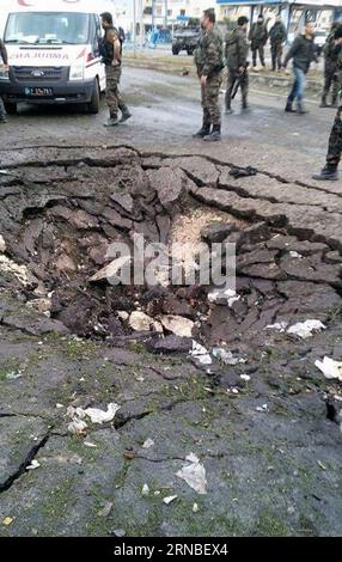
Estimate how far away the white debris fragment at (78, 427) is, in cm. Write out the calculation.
Edge pixels: (67, 426), (87, 426)
Physical size ≈ 10.8 cm
Size in pixels = 87 − 67 = 20 px
Focal length ≈ 520 px
Distance = focal length × physical size / size in pixels = 520 × 10.8 / 20 = 280.8 cm
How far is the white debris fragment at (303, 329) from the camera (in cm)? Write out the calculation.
Edge pixels: (288, 334), (322, 322)
Physical size ≈ 28.4 cm
Size in pixels = √((322 − 288)² + (334 − 322)²) = 36 px
Distance = focal length × physical size / size in pixels = 520 × 28.4 / 36 = 410.2 cm
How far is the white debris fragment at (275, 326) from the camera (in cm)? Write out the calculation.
Edge pixels: (266, 325), (285, 330)
Physical size ≈ 16.0 cm
Size in pixels = √((285 − 266)² + (330 − 325)²) = 20 px
Distance = focal length × physical size / size in pixels = 520 × 16.0 / 20 = 416.0 cm
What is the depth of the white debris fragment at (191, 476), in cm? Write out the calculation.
Edge pixels: (179, 469), (206, 493)
Physical size ≈ 17.7 cm
Size in pixels = √((206 − 179)² + (493 − 469)²) = 36 px
Distance = focal length × physical size / size in pixels = 520 × 17.7 / 36 = 255.7 cm
